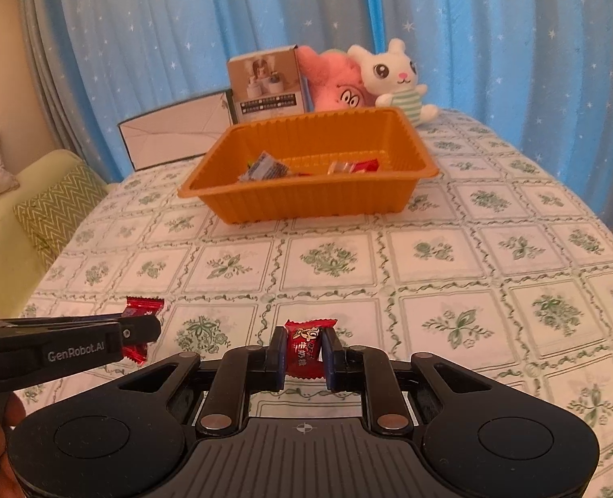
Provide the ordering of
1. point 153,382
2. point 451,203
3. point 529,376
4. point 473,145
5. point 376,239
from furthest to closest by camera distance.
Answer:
point 473,145
point 451,203
point 376,239
point 529,376
point 153,382

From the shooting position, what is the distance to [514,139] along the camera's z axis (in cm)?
68.2

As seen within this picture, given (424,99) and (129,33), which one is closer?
(424,99)

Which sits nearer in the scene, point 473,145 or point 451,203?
point 451,203

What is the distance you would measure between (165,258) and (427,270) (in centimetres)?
28.1

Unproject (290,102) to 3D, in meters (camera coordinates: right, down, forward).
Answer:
(-0.030, -0.283, 0.534)

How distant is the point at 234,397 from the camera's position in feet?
0.209

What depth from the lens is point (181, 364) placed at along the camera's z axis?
80 millimetres

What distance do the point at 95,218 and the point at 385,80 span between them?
58.2cm

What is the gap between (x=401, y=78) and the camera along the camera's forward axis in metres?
0.467

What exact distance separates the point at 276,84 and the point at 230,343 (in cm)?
48.2

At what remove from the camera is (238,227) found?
351 millimetres

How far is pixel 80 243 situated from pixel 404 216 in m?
0.491

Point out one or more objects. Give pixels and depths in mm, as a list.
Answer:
- orange tray (305,201): 316 mm
- smaller red candy (307,347): 123 mm

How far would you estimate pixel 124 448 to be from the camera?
0.041 meters

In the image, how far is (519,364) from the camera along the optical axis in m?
0.163

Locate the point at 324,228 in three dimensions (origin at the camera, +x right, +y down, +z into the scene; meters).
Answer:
(0.019, -0.022, 0.321)

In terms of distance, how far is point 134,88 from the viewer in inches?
35.96
